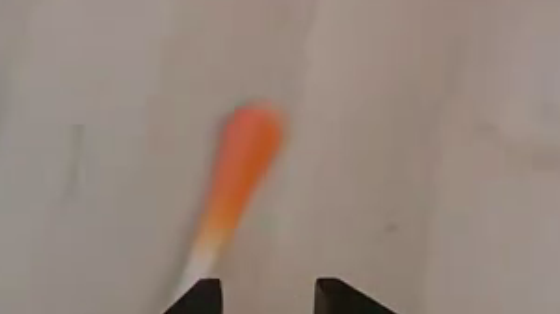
Please tell me the depth of the surface at x=449, y=104 as seen from the camera. In centimeters, please.
About 20.6 cm from the camera.
What's the distance to the surface at x=467, y=132 from the camera position, in centimeters?
About 20.4 cm.
How far from the camera would you say the surface at x=19, y=69 is, in centimeters?
19.3 cm or so.
Range to the surface at x=294, y=19, in centimeters?
Its depth is about 20.8 cm.
How far does the surface at x=92, y=223 lie from the point of view of this shot, in centimeters?
The surface at x=92, y=223 sits about 18.4 cm away.
Estimate the distance that separates the surface at x=449, y=104 and the surface at x=157, y=84. In centimeters, please.
Around 9.6 cm, point to point.
Is the surface at x=391, y=231 out past 8 cm from the camera?
Yep.
